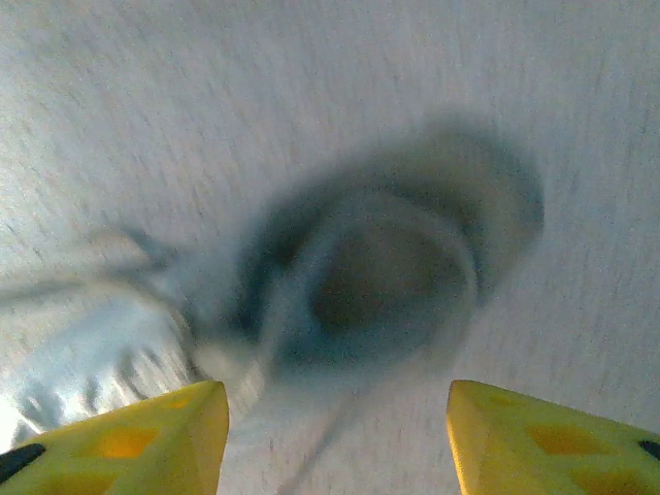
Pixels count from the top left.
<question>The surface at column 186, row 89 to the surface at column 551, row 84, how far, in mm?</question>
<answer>Straight line: 220 millimeters.</answer>
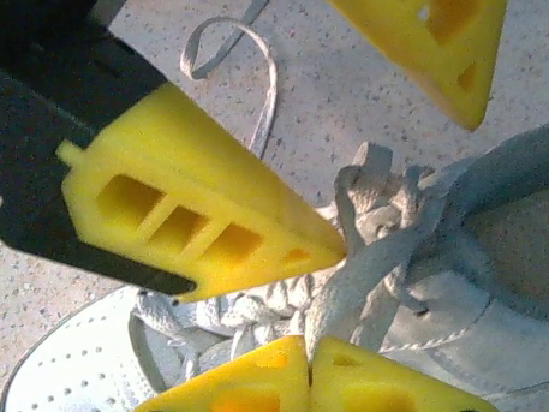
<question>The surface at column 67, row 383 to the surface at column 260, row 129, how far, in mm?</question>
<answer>Straight line: 153 millimeters.</answer>
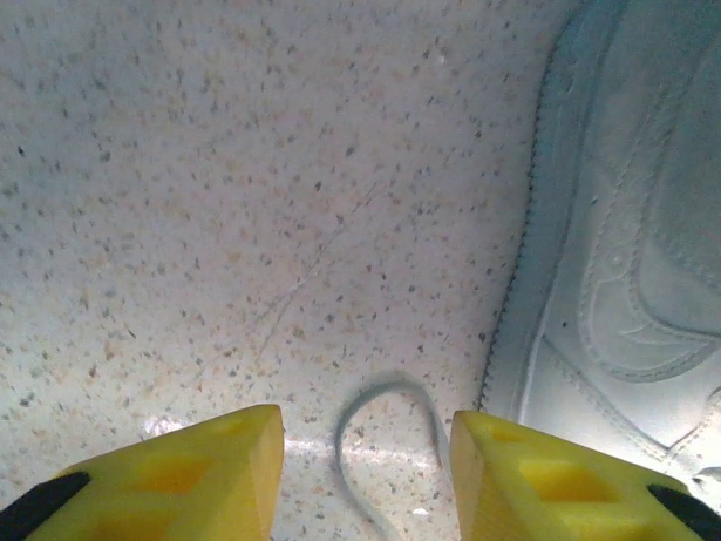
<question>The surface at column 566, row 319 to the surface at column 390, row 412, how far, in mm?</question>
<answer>Straight line: 83 millimeters.</answer>
